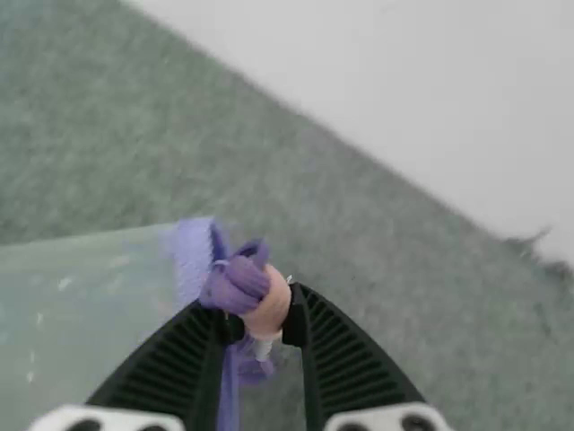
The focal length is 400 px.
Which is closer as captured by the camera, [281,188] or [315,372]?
[315,372]

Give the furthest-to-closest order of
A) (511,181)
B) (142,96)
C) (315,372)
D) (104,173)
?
(511,181) → (142,96) → (104,173) → (315,372)

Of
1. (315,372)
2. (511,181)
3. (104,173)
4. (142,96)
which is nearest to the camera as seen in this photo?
(315,372)

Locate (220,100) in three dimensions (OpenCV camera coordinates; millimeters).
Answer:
(-67, -104, 362)

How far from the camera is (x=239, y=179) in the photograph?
0.335 m

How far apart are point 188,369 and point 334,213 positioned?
0.953 feet

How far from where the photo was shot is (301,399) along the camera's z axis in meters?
0.280

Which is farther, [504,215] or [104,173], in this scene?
[504,215]

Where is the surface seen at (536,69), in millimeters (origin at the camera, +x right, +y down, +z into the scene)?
(198, -120, 332)

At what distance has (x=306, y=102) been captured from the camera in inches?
15.85

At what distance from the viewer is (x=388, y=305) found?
0.356 m

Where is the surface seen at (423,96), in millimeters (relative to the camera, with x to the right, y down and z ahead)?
(118, -110, 372)

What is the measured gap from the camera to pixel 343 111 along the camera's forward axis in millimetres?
403

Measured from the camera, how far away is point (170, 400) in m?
0.080

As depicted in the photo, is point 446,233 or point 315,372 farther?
point 446,233

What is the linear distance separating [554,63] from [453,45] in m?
0.082

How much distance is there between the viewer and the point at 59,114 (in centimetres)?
28.1

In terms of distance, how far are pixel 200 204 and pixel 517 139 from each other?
301 mm

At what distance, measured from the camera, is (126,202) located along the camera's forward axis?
278 mm

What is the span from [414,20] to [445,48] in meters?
0.035

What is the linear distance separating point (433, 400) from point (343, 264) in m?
0.133

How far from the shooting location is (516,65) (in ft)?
1.091

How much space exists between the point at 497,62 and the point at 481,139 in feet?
0.266
